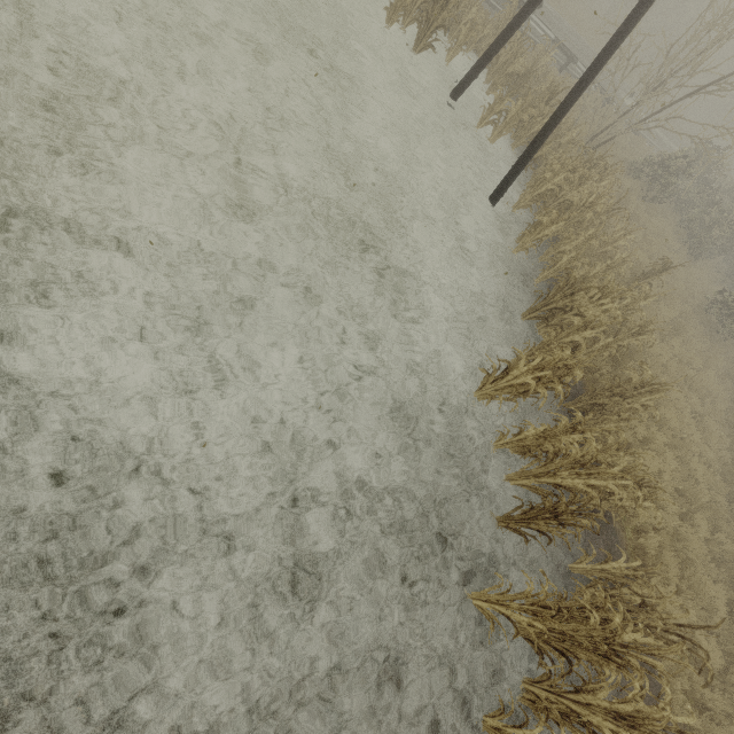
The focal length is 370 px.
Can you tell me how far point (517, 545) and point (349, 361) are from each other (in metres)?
4.21

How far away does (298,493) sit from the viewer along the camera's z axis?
458 centimetres

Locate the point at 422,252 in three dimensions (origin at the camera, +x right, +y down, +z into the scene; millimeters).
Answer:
(1170, -2400, 7719)

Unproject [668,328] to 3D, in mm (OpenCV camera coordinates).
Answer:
(10594, -1352, 12914)

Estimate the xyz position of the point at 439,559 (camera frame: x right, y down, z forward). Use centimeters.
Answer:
(105, 278, 531)

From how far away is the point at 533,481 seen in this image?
241 inches

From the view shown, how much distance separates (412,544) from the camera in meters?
5.16

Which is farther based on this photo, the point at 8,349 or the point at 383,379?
the point at 383,379

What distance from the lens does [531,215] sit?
11.2 meters

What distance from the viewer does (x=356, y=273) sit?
6.49 metres

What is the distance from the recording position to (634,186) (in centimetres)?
1772

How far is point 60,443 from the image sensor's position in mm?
3566

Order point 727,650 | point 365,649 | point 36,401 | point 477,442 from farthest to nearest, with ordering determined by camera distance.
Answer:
point 727,650 > point 477,442 > point 365,649 > point 36,401

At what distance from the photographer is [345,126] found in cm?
791

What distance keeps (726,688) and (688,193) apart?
23575mm

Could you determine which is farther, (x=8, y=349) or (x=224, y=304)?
(x=224, y=304)

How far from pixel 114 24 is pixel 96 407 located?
6126mm

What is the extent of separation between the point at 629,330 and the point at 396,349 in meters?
6.62

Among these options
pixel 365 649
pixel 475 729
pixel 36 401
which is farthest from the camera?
pixel 475 729

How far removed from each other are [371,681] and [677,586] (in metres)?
7.67

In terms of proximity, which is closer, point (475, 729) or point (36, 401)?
point (36, 401)

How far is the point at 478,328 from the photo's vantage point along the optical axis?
7.78 m

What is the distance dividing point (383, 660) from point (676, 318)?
17137 millimetres
